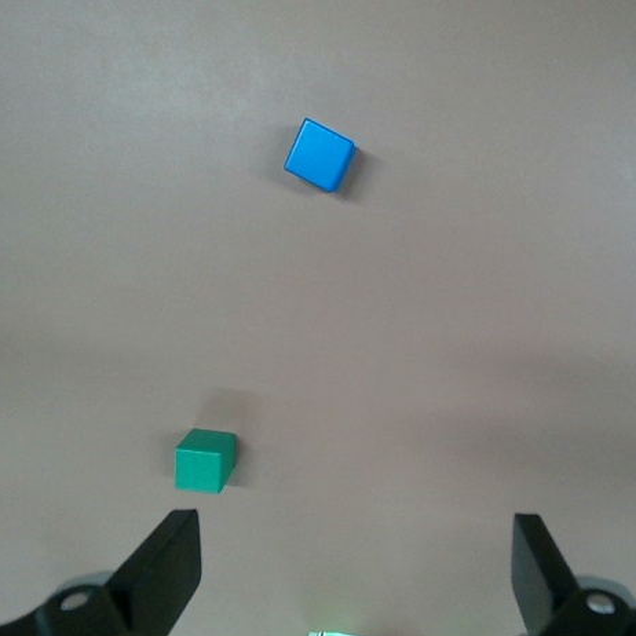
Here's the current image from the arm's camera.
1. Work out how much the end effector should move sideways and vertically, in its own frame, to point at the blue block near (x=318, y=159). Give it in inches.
2.3 in left, 7.0 in up
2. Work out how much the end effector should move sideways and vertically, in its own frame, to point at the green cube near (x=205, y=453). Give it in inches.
7.3 in left, 4.4 in down
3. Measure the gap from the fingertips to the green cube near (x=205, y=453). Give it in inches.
17.4 in
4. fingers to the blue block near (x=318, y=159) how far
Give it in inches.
15.3 in
